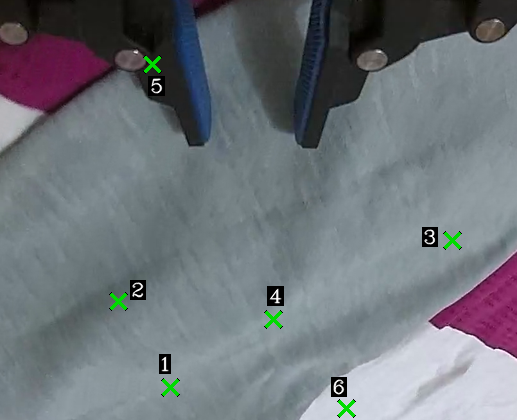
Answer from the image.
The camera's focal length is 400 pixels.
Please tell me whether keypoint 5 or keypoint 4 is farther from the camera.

Keypoint 4

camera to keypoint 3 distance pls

17.7 centimetres

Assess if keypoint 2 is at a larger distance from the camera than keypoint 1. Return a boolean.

False

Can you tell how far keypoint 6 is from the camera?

26.1 centimetres

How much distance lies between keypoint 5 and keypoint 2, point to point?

9.5 centimetres

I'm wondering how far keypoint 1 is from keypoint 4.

7.0 centimetres

